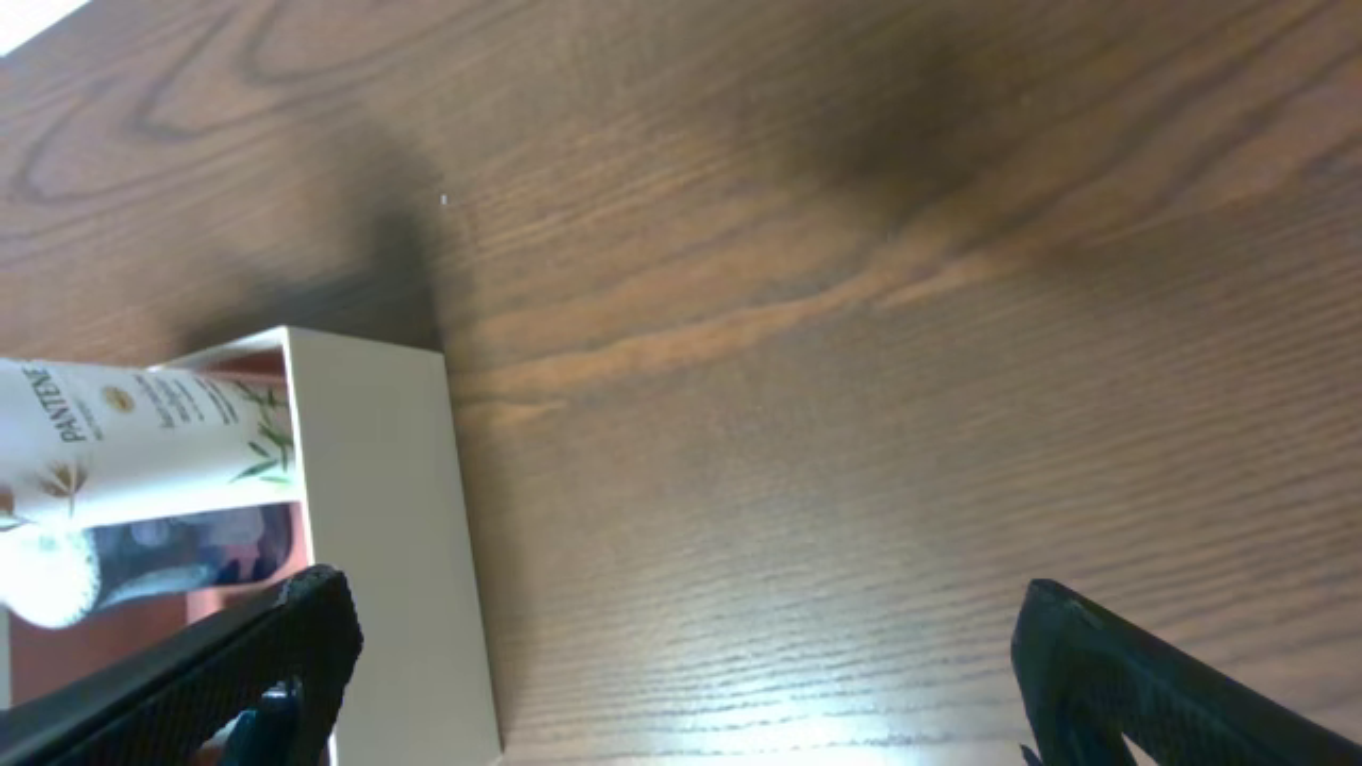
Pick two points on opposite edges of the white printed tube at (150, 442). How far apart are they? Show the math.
Actual span: about 5.0 cm
Edge pixels: (150, 371), (150, 518)
Span in pixels = 518 - 371 = 147 px
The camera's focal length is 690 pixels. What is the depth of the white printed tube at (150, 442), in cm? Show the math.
Depth = focal length * actual span / span in pixels = 690 * 5.0 / 147 = 23.5 cm
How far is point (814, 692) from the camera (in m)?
0.268
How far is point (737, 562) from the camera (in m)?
0.282
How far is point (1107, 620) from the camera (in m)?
0.078
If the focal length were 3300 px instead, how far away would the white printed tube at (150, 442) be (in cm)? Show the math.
Depth = focal length * actual span / span in pixels = 3300 * 5.0 / 147 = 112.2 cm
